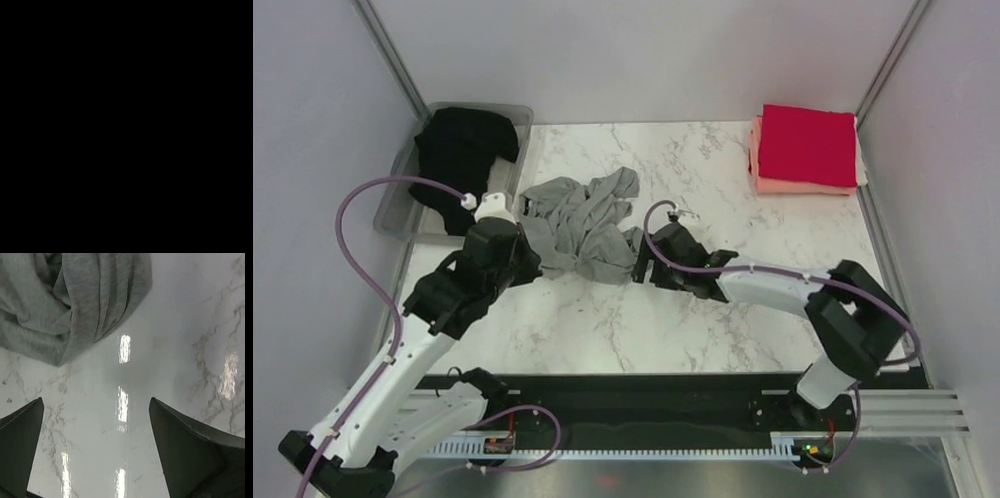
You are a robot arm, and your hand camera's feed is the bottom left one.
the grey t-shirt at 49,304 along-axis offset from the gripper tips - 0.075 m
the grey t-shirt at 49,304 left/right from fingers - Left: 0.039 m
